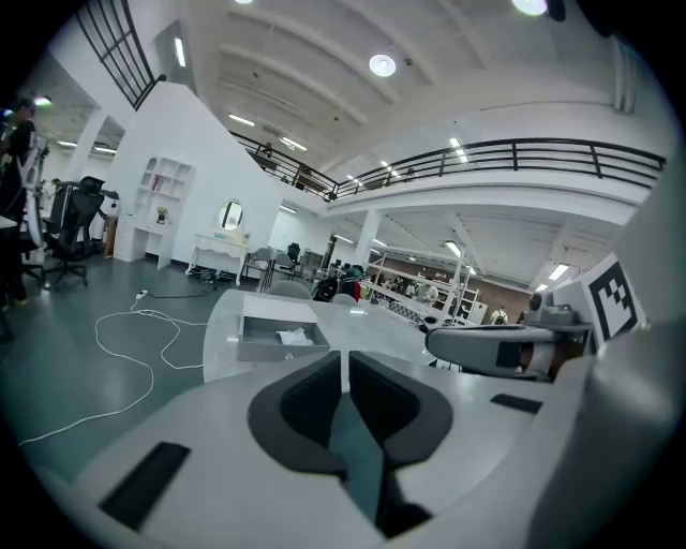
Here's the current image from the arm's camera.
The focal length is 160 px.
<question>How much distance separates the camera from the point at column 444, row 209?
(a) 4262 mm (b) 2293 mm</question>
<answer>(b) 2293 mm</answer>
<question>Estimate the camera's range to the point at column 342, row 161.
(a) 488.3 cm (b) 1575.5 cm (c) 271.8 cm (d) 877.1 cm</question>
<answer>(a) 488.3 cm</answer>
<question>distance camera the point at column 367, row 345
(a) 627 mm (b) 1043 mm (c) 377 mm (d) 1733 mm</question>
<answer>(a) 627 mm</answer>
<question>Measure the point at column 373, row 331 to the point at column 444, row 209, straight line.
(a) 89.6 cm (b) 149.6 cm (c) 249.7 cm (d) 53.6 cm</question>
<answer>(c) 249.7 cm</answer>
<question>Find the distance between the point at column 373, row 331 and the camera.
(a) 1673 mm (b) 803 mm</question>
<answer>(b) 803 mm</answer>
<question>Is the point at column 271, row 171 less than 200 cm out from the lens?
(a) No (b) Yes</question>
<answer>(a) No</answer>
